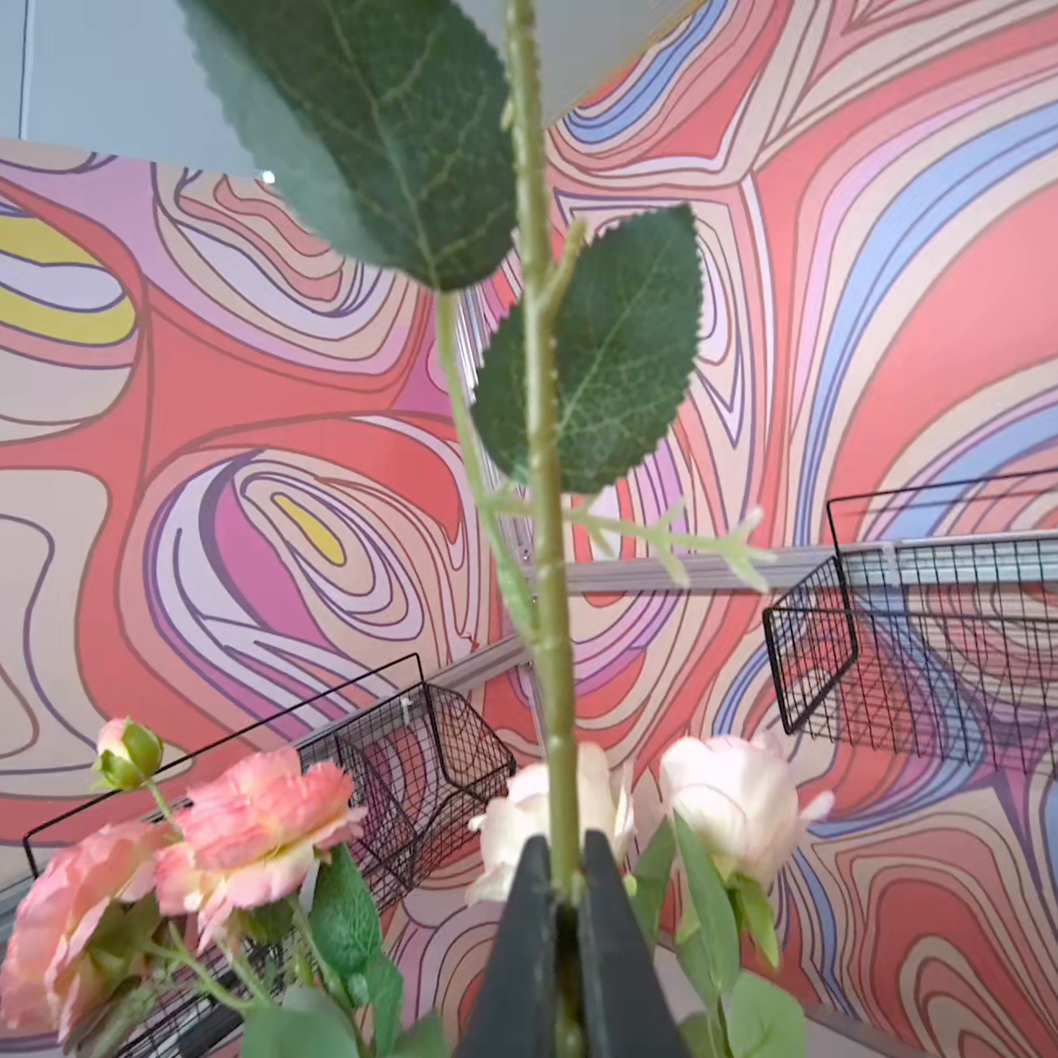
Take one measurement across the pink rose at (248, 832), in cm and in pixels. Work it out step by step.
Actual size ≈ 5.0 cm
Edges: (216, 780), (287, 894)
Apparent size = √((287 - 216)² + (894 - 780)²) = 134 px
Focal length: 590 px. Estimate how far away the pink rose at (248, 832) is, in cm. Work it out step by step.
Distance = focal length · actual size / apparent size = 590 · 5.0 / 134 = 22.0 cm
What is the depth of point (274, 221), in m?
0.651
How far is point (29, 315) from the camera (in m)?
0.499
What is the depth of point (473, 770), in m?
0.738
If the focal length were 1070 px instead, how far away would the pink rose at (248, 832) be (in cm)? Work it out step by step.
Distance = focal length · actual size / apparent size = 1070 · 5.0 / 134 = 39.9 cm
